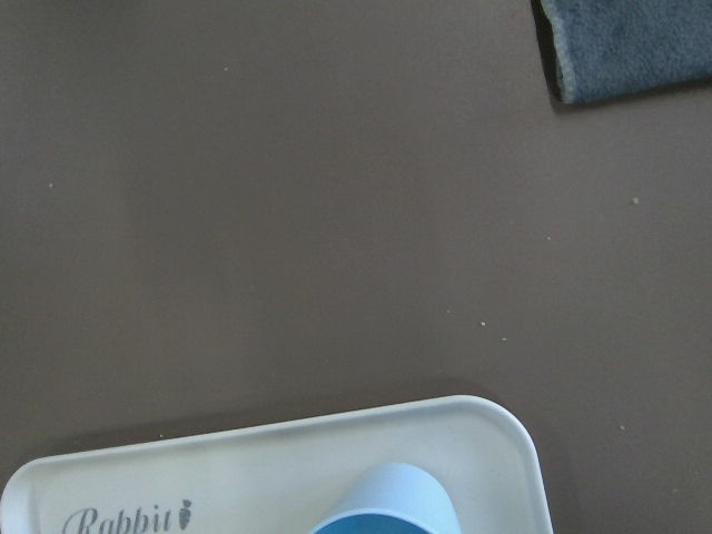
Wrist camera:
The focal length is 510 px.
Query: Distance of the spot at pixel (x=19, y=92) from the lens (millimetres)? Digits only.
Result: 323
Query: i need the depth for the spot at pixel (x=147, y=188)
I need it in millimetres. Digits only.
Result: 305
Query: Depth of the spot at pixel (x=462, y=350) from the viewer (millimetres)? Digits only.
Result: 268
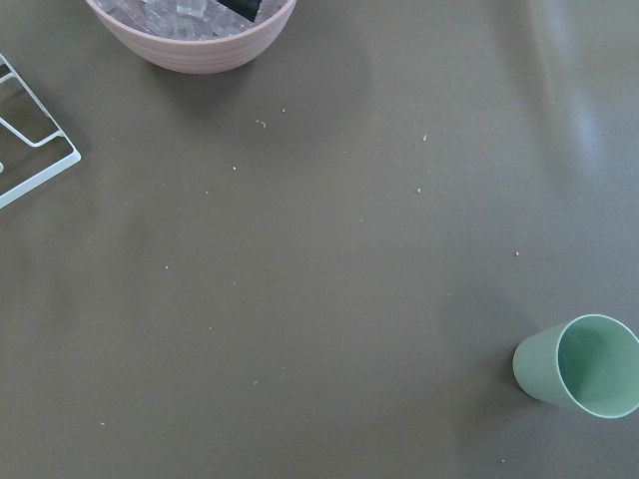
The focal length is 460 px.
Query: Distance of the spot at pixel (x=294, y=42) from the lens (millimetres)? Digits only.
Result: 487
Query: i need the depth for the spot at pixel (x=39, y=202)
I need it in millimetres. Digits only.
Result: 407
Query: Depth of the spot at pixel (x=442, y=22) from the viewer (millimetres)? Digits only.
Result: 520
